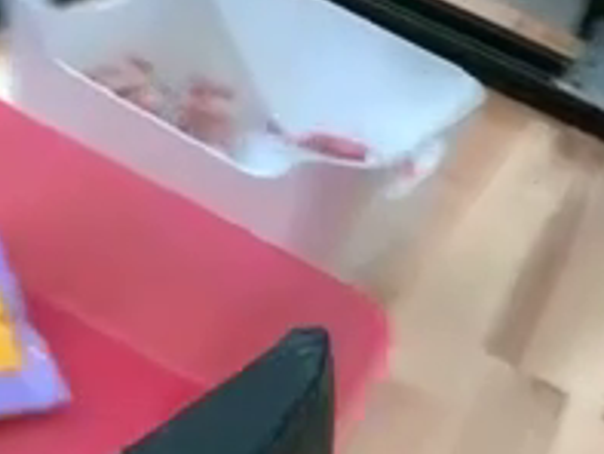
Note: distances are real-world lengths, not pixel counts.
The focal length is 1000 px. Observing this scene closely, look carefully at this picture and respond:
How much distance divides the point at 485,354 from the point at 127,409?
0.533 ft

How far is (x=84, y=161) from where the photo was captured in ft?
1.209

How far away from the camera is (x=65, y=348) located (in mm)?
380

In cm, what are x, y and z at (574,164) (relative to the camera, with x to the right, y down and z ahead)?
(17.6, -4.1, 62.3)

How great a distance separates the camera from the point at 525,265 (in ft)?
1.667

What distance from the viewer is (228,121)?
1.750ft

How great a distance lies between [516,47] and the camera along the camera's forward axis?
0.714 m

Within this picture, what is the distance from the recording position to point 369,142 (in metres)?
0.517

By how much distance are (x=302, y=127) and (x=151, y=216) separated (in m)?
0.190

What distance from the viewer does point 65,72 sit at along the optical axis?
1.413 feet

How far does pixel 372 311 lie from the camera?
332 millimetres

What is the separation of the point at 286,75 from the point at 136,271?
0.197m

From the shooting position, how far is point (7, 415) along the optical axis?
0.343 meters

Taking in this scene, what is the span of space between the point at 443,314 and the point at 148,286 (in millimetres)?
147

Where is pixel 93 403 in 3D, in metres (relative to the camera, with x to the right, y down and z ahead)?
(-0.072, 0.061, 0.361)

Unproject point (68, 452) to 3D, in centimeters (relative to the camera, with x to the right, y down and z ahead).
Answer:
(-7.6, 7.4, 34.3)

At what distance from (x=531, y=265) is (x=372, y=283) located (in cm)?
9.9
